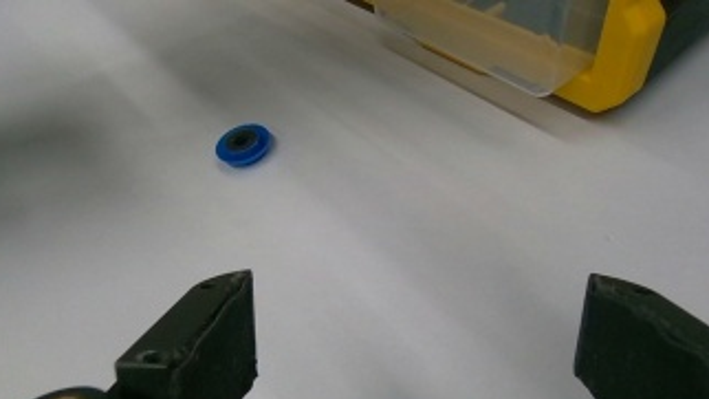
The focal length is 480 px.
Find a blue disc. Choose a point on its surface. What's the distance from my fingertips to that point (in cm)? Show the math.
Where the fingertips would meet: at (407, 292), depth ≈ 11.2 cm
Blue disc: at (245, 144), depth ≈ 25.1 cm
Ahead = object depth − fingertip depth = 25.1 − 11.2 = 13.9 cm
Right of the fingertips ≈ -7.4 cm
Down from the fingertips ≈ -6.9 cm
Distance = √(ahead² + right² + down²) = √(13.9² + (-7.4)² + (-6.9)²) = 17.2 cm
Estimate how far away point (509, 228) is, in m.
0.199
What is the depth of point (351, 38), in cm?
30.0
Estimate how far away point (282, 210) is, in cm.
22.5
